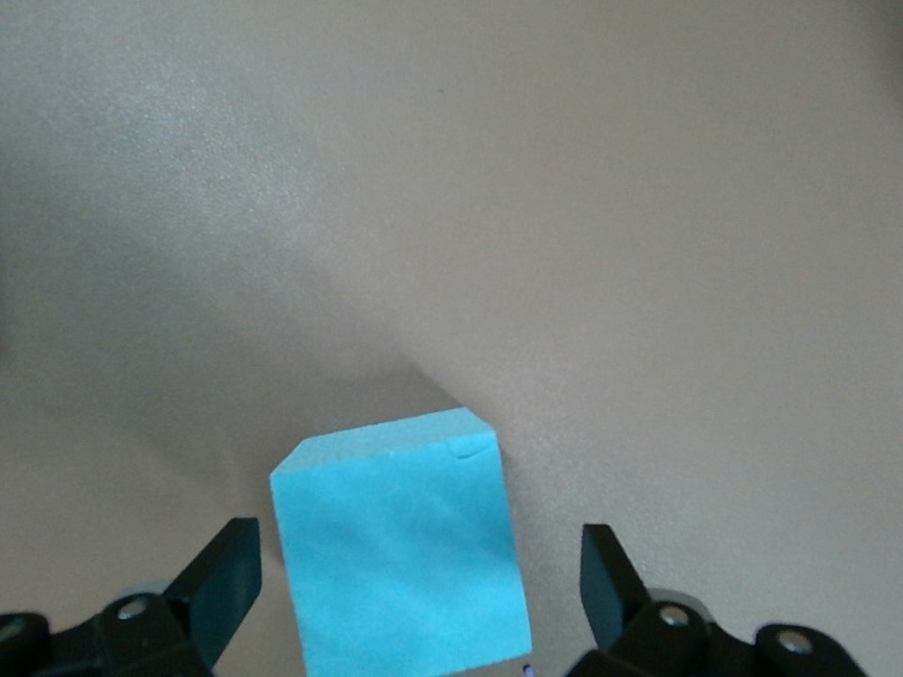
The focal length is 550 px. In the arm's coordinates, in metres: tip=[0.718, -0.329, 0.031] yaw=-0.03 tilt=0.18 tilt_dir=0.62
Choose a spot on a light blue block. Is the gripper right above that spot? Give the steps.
Light blue block: at (402, 542)
Going straight down, the gripper lands at: (421, 551)
Error right in the image: about -0.006 m
Error up in the image: about 0.012 m
Image right, in the arm's axes = (cos(yaw), sin(yaw)) = (cos(-0.03), sin(-0.03)) = (1.000, -0.030)
Image up, in the arm's axes = (-sin(yaw), cos(yaw)) = (0.030, 1.000)
Move = error right * image right + error up * image up = -0.006 * (1.000, -0.030) + 0.012 * (0.030, 1.000) = (-0.006, 0.012) m
Target = tip + move = (0.718, -0.329) + (-0.006, 0.012) = (0.712, -0.317) m
Distance to move = sqrt((-0.006)^2 + 0.012^2) = 0.013 m
Lined up (within 0.02 m)? 0.013 < 0.02, so yes
